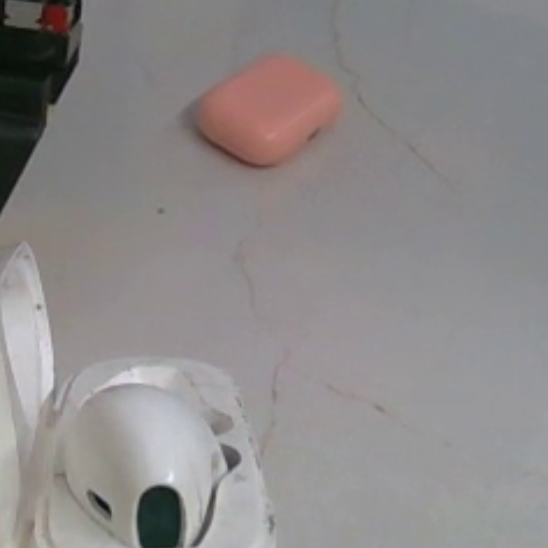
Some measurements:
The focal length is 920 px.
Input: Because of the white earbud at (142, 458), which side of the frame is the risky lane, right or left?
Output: left
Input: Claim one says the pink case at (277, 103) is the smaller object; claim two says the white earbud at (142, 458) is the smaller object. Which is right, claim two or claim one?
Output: claim two
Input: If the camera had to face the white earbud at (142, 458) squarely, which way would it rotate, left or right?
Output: left
